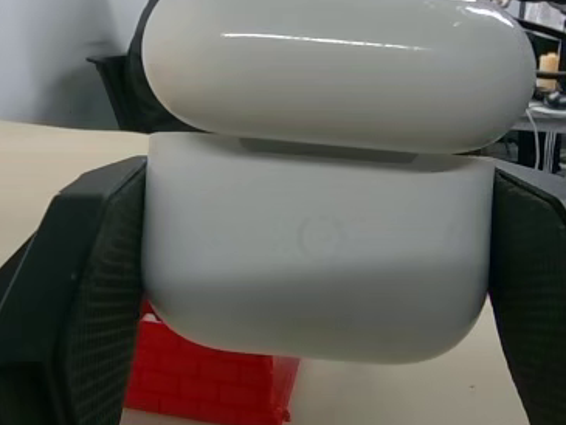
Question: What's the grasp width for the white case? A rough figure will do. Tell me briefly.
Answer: 1 inch

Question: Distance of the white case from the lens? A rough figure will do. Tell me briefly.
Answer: I'd estimate 3 inches.

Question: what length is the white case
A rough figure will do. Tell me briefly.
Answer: Probably 2 inches.

